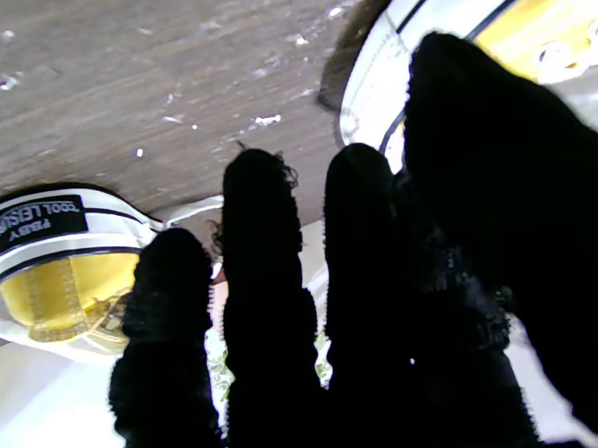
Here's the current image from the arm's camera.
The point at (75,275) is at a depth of 19.1 cm.
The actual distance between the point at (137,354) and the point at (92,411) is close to 50.6 cm.
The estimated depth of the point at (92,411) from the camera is 51.1 cm.
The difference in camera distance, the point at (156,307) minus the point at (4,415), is -41.1 cm.
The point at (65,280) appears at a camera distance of 19.0 cm.
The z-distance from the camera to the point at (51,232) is 18.8 cm.
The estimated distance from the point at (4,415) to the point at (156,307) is 55.7 cm.
